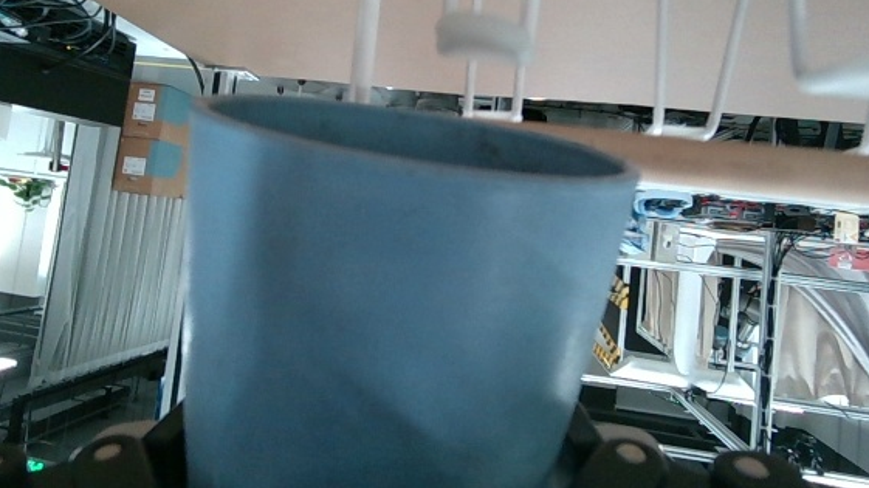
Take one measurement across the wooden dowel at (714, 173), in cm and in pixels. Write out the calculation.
True size ≈ 1.4 cm
Edge pixels: (713, 194), (718, 141)
Apparent size = √((718 − 713)² + (194 − 141)²) = 53 px
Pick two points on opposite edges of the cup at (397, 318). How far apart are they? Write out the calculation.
True size ≈ 6.7 cm
Edge pixels: (187, 315), (596, 322)
Apparent size = √((596 − 187)² + (322 − 315)²) = 409 px
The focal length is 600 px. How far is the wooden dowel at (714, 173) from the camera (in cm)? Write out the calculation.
Distance = focal length × true size / apparent size = 600 × 1.4 / 53 = 15.8 cm
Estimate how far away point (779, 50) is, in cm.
55.3
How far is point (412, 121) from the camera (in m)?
0.133
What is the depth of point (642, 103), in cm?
80.9
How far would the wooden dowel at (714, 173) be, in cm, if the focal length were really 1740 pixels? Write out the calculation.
Distance = focal length × true size / apparent size = 1740 × 1.4 / 53 = 46.0 cm
